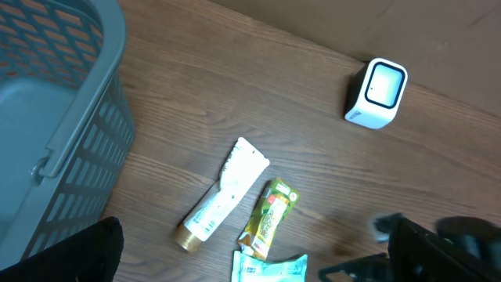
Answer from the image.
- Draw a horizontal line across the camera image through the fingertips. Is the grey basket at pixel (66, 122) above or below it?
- above
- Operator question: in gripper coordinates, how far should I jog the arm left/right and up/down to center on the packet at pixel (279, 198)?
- 4.7 centimeters to the right, 21.0 centimeters down
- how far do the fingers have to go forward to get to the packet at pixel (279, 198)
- about 28.2 centimeters
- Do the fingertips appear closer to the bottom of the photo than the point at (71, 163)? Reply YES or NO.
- YES
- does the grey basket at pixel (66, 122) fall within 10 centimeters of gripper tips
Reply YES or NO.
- NO
